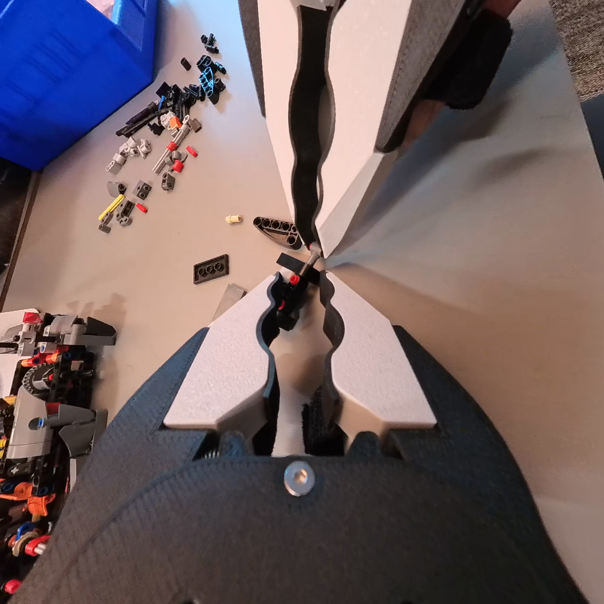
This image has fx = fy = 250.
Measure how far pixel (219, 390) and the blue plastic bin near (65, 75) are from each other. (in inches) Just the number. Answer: 16.5
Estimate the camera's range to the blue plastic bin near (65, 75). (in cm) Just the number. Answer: 27.9
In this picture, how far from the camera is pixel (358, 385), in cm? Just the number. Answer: 7.2
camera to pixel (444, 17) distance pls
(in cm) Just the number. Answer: 6.0
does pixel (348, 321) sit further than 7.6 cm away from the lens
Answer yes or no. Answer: yes
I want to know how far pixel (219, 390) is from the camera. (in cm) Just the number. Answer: 7.0
